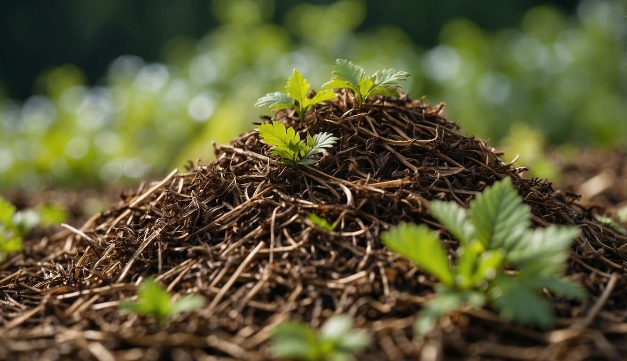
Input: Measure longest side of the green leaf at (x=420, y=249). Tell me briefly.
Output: close to 3.5cm
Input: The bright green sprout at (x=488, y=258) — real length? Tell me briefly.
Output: Roughly 9.7cm.
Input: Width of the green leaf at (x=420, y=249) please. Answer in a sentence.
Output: That'd be about 1.7cm.
